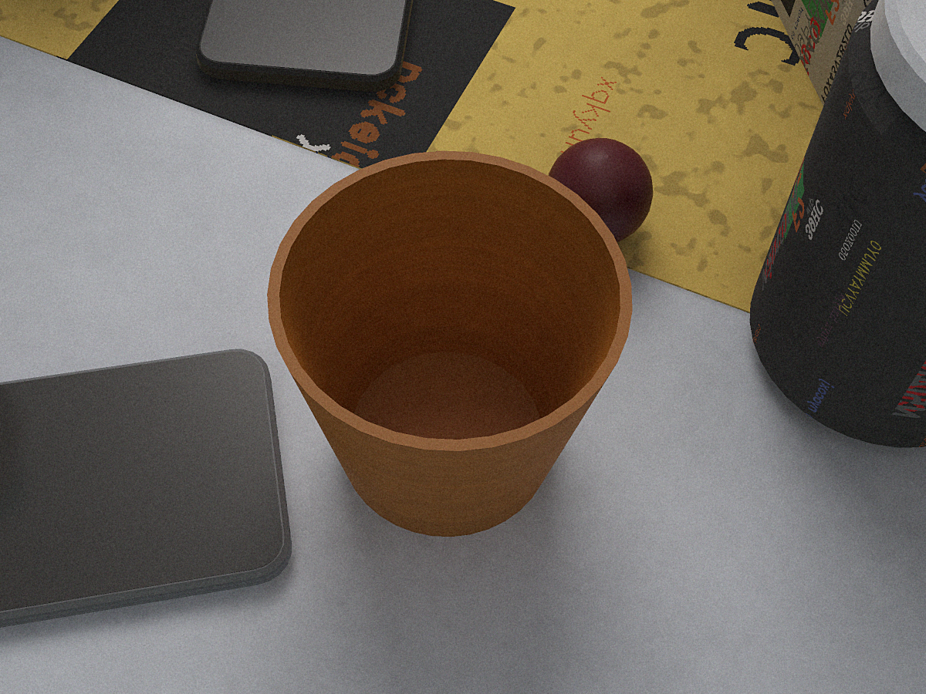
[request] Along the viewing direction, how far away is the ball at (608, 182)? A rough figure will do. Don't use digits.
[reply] Three hundred ninety-two millimetres
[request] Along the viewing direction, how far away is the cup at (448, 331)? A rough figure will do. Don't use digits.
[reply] Three hundred eighty-five millimetres
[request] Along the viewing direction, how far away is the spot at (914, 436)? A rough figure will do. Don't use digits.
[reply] Three hundred sixty-nine millimetres
